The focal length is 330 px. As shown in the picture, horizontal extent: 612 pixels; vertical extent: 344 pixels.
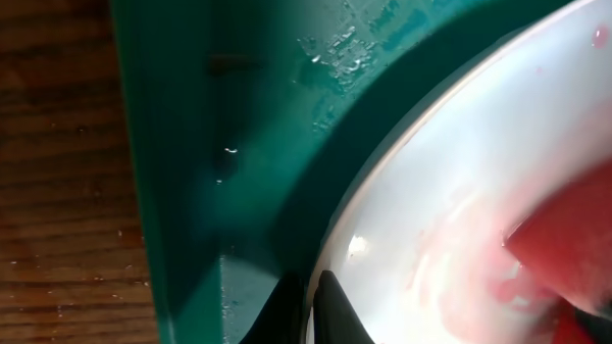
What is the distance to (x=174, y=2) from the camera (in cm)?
6.8

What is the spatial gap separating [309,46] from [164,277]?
0.075m

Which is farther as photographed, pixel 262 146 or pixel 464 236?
pixel 464 236

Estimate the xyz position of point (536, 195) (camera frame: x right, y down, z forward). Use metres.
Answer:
(0.072, 0.007, 0.102)

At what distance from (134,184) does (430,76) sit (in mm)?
79

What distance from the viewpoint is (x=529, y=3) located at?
0.078 meters

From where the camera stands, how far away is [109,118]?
0.249 feet

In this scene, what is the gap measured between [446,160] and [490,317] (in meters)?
0.069

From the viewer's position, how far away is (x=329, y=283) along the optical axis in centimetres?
8.2

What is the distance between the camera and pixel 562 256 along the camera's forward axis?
0.103 meters

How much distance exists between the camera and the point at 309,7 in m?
0.072

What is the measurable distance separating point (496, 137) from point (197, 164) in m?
0.081

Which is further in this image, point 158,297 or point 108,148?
point 158,297

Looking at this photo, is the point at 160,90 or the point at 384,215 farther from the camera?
the point at 384,215

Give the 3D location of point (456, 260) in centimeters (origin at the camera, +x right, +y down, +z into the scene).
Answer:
(4.9, 2.9, 10.7)

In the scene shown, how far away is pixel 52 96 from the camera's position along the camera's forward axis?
0.237 feet

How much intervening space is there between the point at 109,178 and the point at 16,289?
0.045 meters

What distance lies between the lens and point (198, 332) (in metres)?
0.104

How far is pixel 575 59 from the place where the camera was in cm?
8.5

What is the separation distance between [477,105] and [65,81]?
0.098 m

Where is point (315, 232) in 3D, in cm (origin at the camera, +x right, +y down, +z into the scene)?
(0.3, 1.7, 9.6)
